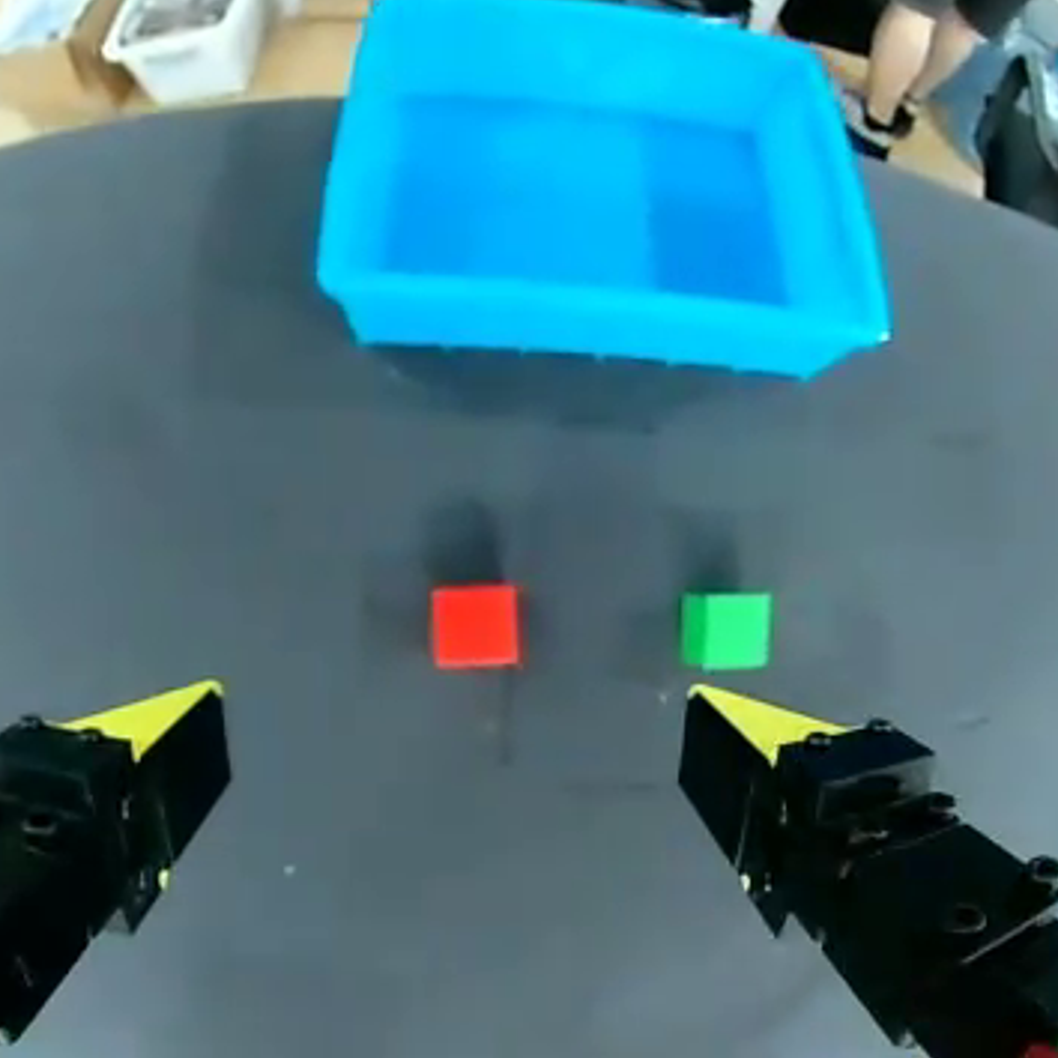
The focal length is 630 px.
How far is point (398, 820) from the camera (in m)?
0.245
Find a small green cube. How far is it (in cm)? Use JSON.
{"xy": [721, 626], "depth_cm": 23.2}
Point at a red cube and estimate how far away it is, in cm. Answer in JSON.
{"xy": [476, 620], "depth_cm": 23.3}
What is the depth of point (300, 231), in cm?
29.3
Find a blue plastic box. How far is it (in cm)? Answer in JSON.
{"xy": [569, 177], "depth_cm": 29.6}
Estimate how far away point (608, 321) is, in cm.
23.7
